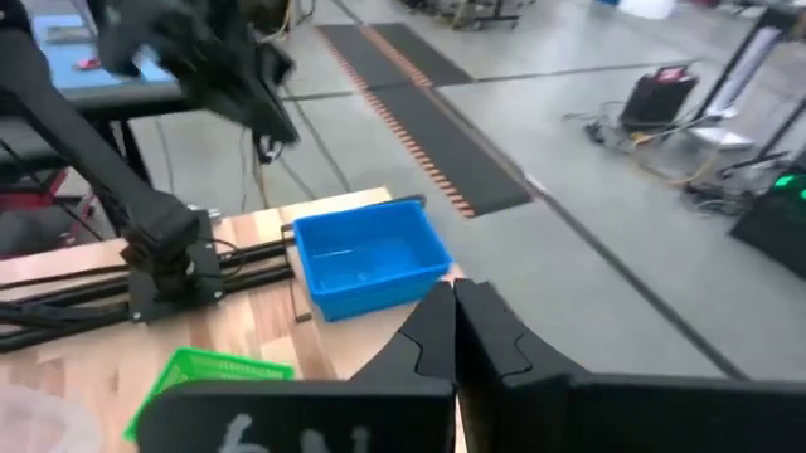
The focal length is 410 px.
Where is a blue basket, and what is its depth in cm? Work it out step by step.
Pixel: (373, 253)
Edges: (362, 208), (388, 306)
Size in the image = √((388 − 362)² + (306 − 208)²) = 101 px
Physical size ≈ 12.7 cm
Distance = focal length × physical size ÷ size in the image = 410 × 12.7 ÷ 101 = 51.6 cm
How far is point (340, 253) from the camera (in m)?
0.52
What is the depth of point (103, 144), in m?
0.50
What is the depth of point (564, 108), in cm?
327.2
